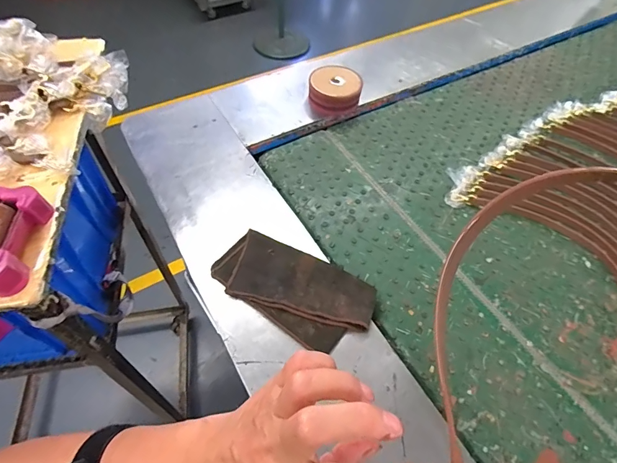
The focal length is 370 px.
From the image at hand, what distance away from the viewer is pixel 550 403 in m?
0.54

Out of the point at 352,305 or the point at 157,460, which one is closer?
the point at 157,460

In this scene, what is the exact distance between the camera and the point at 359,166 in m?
0.80

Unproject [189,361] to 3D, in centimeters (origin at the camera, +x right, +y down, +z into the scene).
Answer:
(-41.8, 45.5, 131.0)

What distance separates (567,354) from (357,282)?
34.2cm

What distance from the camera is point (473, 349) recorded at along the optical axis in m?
0.58

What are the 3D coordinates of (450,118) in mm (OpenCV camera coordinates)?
(344, -274, 906)

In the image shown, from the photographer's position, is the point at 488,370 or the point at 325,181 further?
the point at 325,181

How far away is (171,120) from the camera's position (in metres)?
0.83

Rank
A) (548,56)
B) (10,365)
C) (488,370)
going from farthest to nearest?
(548,56), (10,365), (488,370)

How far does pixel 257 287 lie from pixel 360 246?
204 mm

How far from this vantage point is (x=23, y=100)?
461 mm

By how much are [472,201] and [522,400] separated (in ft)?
1.19

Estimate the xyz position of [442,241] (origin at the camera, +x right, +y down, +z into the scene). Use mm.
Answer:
(251, 19, 698)

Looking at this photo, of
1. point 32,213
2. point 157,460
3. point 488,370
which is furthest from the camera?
point 488,370

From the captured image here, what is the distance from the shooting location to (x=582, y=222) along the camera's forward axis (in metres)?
0.72

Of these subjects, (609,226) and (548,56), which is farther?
(548,56)

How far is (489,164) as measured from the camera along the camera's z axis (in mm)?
790

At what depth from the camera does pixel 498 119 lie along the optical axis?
35.81 inches

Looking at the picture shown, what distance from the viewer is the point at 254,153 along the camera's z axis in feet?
2.64

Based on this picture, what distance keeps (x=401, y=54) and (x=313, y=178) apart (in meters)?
0.49

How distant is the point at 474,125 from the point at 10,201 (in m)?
0.90

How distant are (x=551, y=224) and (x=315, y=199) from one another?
1.531 ft
